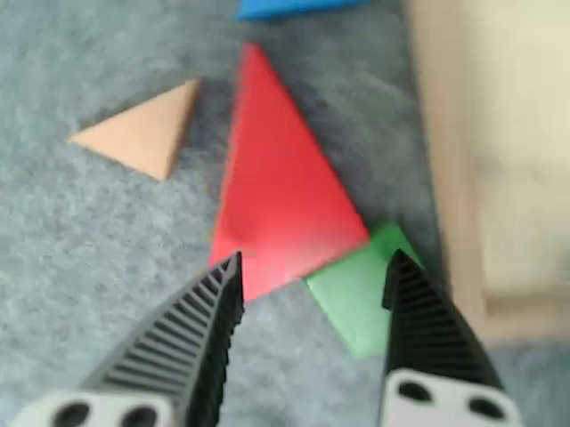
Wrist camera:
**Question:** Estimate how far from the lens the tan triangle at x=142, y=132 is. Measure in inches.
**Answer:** It's roughly 5.0 inches from the lens.

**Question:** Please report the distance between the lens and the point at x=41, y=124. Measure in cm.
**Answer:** The camera is 14.3 centimeters from the point at x=41, y=124.

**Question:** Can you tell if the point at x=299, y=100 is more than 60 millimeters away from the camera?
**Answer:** Yes

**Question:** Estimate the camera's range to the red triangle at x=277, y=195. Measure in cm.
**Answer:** Close to 13.0 centimeters.

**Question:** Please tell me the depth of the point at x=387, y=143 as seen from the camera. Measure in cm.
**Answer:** Estimated at 12.6 centimeters.

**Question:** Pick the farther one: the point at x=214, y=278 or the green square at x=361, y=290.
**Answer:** The green square at x=361, y=290, it's more distant.

